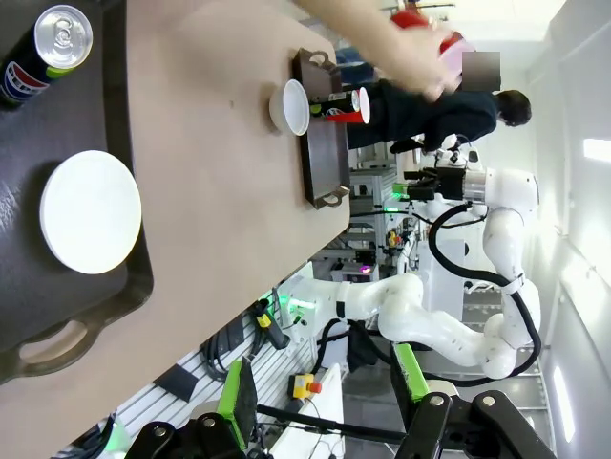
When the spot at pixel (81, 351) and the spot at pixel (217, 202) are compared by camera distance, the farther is the spot at pixel (217, 202).
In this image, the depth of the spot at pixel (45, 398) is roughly 10.0 in.
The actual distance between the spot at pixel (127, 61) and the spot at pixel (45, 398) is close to 15.4 in.
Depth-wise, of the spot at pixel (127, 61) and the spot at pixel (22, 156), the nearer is the spot at pixel (22, 156).
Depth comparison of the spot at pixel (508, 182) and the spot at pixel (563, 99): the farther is the spot at pixel (563, 99).
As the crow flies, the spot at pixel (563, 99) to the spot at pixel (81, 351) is 175.9 in.
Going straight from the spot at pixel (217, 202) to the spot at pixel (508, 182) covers 23.5 in.
